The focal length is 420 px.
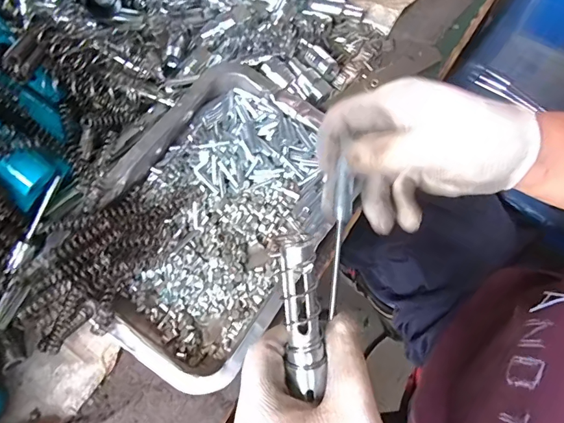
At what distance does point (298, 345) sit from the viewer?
0.757 ft

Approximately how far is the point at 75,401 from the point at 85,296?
0.088 metres

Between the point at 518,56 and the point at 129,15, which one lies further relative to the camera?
the point at 518,56

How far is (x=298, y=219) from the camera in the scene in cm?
36.7

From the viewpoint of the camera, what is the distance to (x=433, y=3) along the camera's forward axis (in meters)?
0.445

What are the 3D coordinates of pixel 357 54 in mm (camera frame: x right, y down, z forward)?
(77, -161, 429)

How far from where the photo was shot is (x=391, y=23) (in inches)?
17.20

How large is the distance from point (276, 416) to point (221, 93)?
0.298 metres

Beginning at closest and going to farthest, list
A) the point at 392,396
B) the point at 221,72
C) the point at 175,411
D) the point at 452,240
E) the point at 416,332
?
the point at 175,411 → the point at 221,72 → the point at 452,240 → the point at 416,332 → the point at 392,396

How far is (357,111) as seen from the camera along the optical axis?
26.5 centimetres

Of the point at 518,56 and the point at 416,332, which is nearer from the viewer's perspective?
the point at 416,332

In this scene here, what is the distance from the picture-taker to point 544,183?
28.9cm

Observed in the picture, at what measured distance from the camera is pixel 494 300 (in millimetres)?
425

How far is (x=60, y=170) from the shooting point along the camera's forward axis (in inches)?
13.25

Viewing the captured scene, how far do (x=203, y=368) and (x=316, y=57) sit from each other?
30.2 centimetres

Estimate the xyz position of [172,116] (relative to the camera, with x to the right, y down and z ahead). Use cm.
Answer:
(-9.9, -8.6, 38.0)

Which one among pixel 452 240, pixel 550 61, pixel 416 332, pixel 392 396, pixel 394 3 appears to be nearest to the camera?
pixel 394 3

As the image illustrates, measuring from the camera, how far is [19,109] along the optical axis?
0.329 m

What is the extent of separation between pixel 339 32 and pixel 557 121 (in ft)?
0.796

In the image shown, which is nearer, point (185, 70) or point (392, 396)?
point (185, 70)

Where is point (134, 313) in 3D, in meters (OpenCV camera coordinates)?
(-0.120, 0.082, 0.339)

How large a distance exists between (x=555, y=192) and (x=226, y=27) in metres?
0.321

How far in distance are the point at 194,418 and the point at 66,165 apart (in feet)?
0.738
